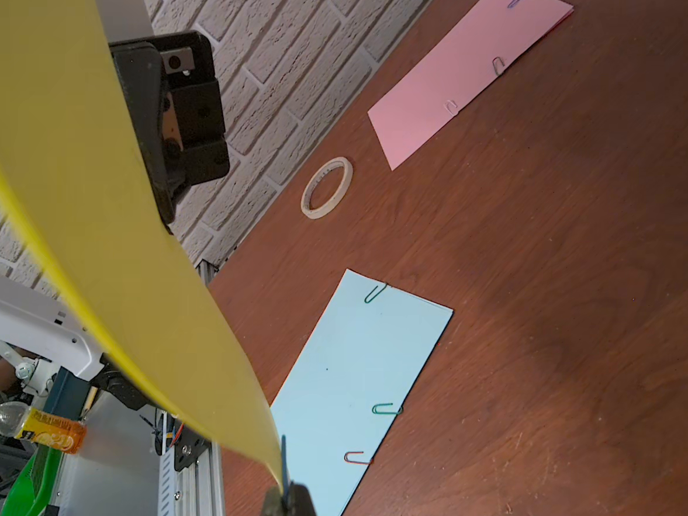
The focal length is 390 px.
Between point (527, 335) and the pink document at (465, 62), what's the distance, in metres? Answer: about 0.327 m
Give the depth of the pink document at (465, 62) relative to the camera. In metres, please. Answer: about 0.488 m
Judging from the image, how far is point (513, 128) from point (681, 53), in metres? Answer: about 0.110 m
Depth to point (513, 128), please. In metres, please. Answer: about 0.389 m
I'd like the distance from the camera to point (681, 53). In metres, please. Answer: about 0.318 m
In this picture, how far from the camera is point (527, 335), in metres? Answer: about 0.284 m
Quick one: depth of point (407, 504), in metres? Answer: about 0.276 m
